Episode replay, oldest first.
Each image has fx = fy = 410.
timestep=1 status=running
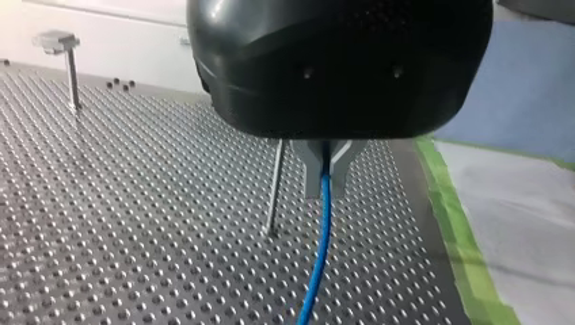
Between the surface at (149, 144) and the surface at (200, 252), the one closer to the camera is the surface at (200, 252).
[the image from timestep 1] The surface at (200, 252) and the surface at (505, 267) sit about 33.3 cm from each other.
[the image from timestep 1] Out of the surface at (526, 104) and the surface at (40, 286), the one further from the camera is the surface at (526, 104).
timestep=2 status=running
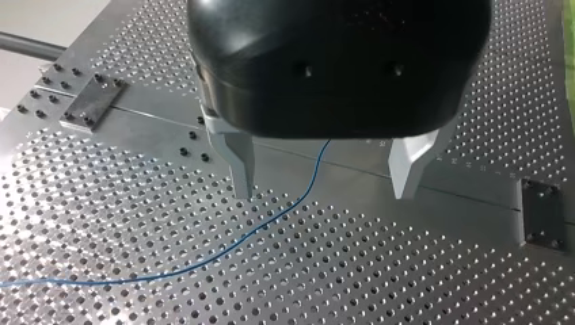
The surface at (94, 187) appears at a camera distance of 51.4 cm.
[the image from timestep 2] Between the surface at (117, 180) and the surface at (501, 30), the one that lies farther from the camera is the surface at (501, 30).
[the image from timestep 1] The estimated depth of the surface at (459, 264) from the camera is 44.6 cm.
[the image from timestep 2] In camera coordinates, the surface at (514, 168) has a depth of 57.2 cm.
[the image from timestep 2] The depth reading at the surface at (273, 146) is 56.7 cm.
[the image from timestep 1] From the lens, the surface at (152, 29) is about 118.3 cm away.
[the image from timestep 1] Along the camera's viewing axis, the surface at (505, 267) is 46.0 cm out.
